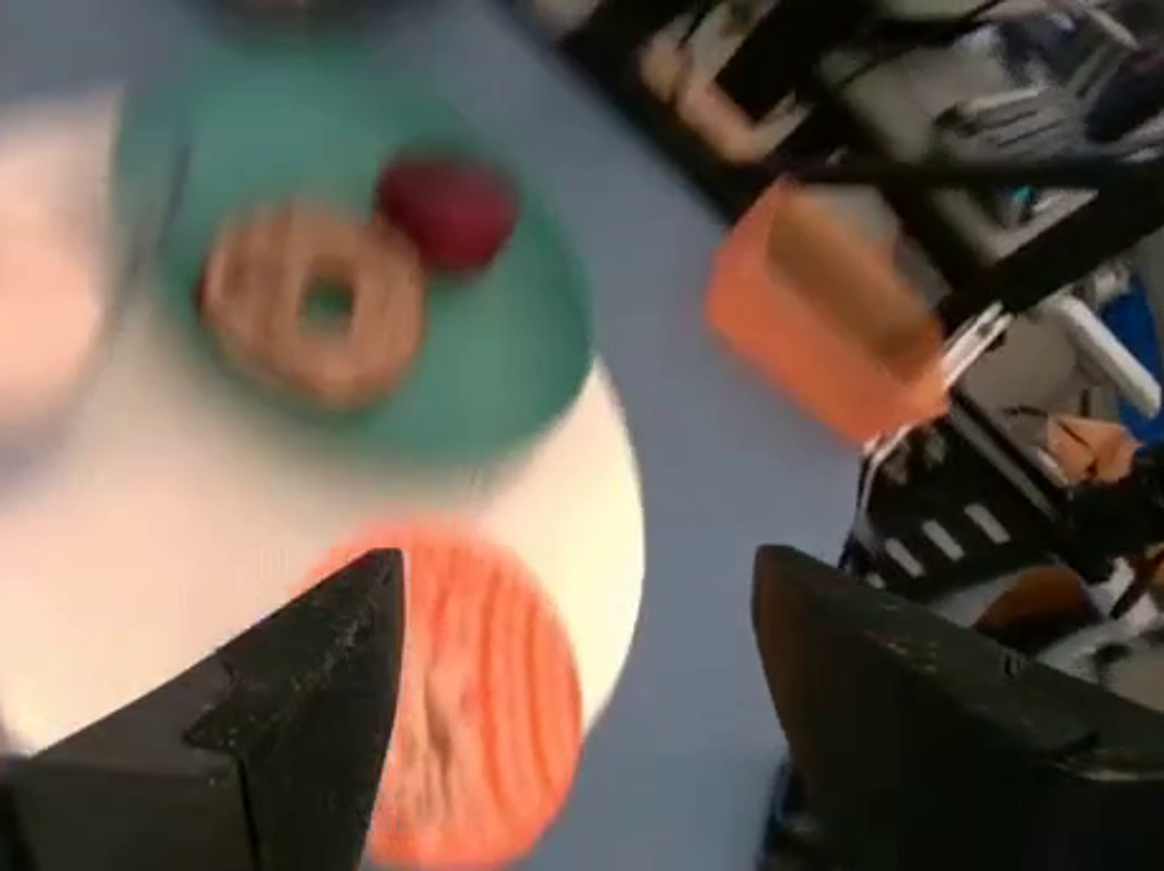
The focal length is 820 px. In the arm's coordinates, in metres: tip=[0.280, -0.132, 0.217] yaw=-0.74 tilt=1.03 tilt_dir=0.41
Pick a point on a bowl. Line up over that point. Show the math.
Bowl: at (470, 703)
Spot straight below the gripper: (139, 798)
Offset right in the image ≈ 0.099 m
Offset up in the image ≈ 0.036 m
Image right, in the arm's axes = (cos(yaw), sin(yaw)) = (cos(-0.74), sin(-0.74)) = (0.738, -0.674)
Image up, in the arm's axes = (-sin(yaw), cos(yaw)) = (0.674, 0.738)
Move = offset right × image right + offset up × image up = 0.099 × (0.738, -0.674) + 0.036 × (0.674, 0.738) = (0.097, -0.040) m
New position = tip + move = (0.280, -0.132) + (0.097, -0.040) = (0.377, -0.172) m
Length of the move = √(0.097² + (-0.040)²) = 0.105 m
Lined up to begin with (within 0.02 m)? 0.105 ≥ 0.02, so no
